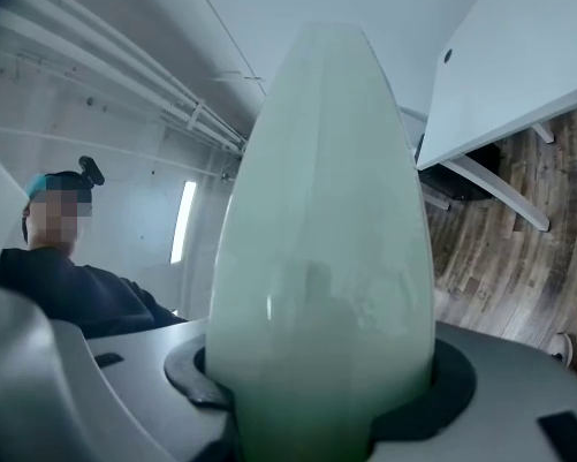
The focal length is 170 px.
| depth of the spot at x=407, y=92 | 89 cm |
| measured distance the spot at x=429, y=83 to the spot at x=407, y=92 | 20 cm |
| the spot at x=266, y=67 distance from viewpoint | 120 cm |
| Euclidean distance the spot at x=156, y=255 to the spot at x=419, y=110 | 415 cm |
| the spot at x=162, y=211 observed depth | 273 cm |
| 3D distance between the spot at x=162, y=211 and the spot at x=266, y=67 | 270 cm |
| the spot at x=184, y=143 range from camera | 264 cm |
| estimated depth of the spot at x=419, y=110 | 99 cm |
